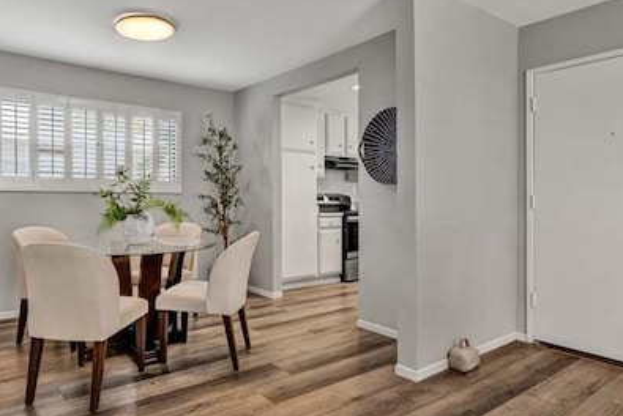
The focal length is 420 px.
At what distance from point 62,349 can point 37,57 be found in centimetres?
266

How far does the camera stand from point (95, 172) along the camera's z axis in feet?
13.1

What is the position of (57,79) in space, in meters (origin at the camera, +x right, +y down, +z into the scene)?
(-2.46, -1.24, 3.75)

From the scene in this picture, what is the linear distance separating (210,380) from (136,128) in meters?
2.85

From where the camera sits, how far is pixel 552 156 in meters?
3.39

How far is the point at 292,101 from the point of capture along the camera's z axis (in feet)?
16.2

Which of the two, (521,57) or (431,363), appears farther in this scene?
(521,57)

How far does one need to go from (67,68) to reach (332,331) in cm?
350

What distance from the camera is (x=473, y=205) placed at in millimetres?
3161

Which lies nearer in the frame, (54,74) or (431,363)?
(431,363)

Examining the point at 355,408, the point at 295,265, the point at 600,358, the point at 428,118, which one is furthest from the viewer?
the point at 295,265

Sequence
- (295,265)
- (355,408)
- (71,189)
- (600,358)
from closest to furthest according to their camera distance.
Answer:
(355,408), (600,358), (71,189), (295,265)

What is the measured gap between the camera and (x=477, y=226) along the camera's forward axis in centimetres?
320

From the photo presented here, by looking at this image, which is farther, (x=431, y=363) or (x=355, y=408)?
(x=431, y=363)

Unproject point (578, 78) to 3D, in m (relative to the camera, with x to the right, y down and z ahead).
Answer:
(1.82, -0.92, 3.24)

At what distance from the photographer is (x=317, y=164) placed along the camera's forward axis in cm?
533

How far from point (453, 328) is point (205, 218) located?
117 inches

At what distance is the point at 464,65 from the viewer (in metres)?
3.04

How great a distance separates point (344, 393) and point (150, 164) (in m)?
3.10

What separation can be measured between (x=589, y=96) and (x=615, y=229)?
912 mm

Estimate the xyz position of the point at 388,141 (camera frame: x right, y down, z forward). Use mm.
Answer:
(589, -541, 3498)

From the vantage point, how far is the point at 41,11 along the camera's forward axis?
2.71 metres

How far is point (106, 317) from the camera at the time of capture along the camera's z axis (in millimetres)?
2128
